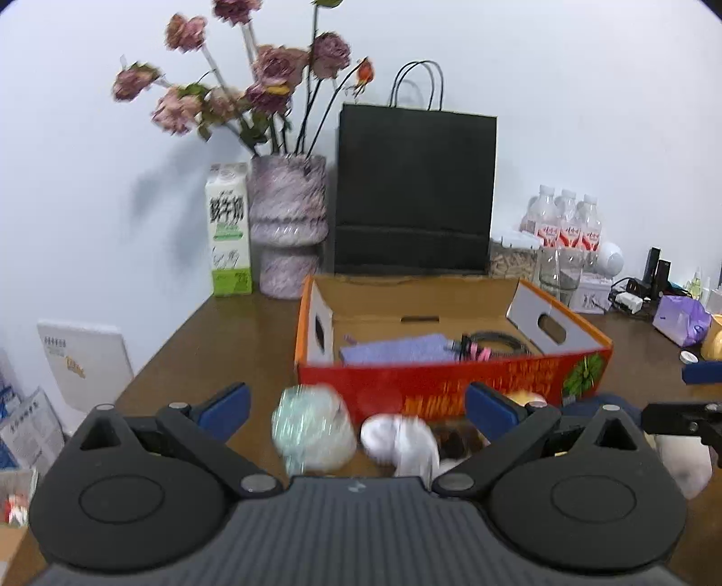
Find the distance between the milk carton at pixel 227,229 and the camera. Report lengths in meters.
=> 0.546 m
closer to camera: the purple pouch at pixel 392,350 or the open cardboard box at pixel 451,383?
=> the open cardboard box
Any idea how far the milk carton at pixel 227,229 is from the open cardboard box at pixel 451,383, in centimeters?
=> 45.4 cm
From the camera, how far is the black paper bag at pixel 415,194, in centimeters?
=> 51.7 cm
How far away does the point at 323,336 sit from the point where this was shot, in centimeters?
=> 38.6 cm
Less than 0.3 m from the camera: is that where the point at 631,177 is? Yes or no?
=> no
